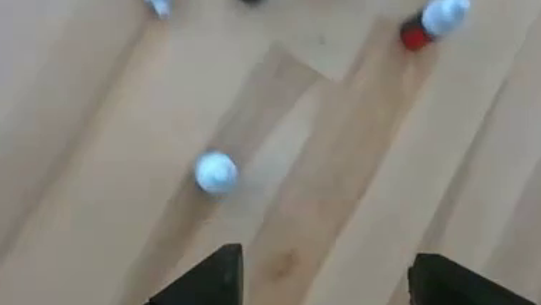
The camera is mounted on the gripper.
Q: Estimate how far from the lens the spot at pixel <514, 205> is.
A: The camera is 0.272 m from the spot at pixel <514, 205>.
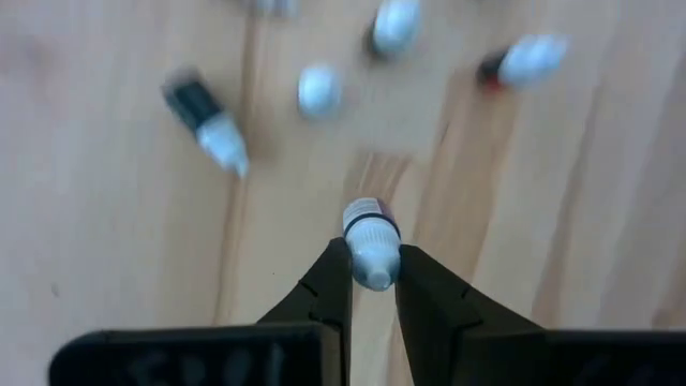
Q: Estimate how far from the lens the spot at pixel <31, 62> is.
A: The camera is 0.153 m from the spot at pixel <31, 62>.
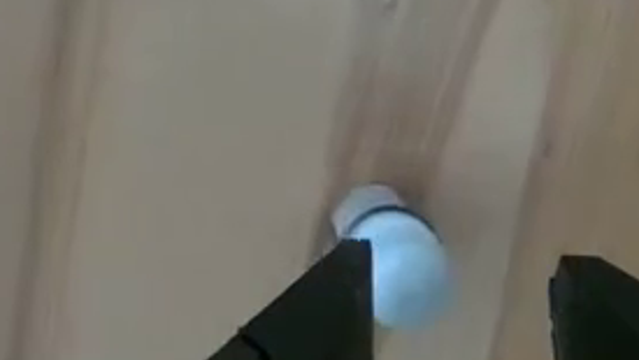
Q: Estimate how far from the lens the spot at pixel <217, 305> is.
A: The camera is 0.162 m from the spot at pixel <217, 305>.
